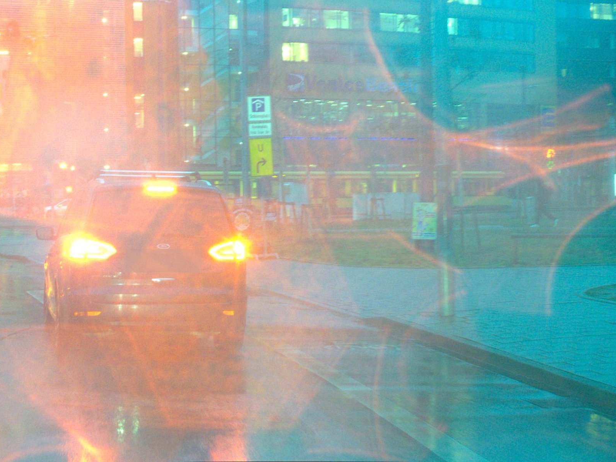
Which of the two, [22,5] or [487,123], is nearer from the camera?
[487,123]

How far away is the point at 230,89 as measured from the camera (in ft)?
100

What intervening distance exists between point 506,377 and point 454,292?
13.2 ft

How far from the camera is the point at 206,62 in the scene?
30.5 meters

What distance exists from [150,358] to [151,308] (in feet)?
1.54

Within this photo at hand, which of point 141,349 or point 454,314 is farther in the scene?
point 454,314

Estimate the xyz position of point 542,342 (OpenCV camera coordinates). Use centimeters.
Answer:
(234, 111, 1321)

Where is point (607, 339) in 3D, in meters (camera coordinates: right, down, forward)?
(2.96, 1.07, 13.11)

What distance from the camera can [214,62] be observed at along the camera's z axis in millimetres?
30597

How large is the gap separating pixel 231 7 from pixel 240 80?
1663mm

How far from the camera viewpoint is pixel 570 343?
1304cm

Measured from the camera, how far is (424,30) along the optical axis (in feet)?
99.9

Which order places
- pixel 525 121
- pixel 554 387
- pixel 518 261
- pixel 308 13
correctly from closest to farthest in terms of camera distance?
pixel 554 387 < pixel 518 261 < pixel 308 13 < pixel 525 121

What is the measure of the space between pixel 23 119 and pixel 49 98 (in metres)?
1.34

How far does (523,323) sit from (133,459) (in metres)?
5.24

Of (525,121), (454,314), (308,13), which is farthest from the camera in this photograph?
(525,121)

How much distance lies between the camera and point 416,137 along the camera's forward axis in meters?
30.8

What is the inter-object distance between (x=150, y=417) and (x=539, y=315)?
5.64 m

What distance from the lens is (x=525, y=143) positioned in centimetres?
6674

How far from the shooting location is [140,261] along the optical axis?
11.9m

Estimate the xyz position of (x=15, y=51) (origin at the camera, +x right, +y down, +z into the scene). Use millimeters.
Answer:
(-11645, -7088, 52317)

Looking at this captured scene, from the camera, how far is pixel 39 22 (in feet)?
172

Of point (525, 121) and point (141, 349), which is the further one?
point (525, 121)
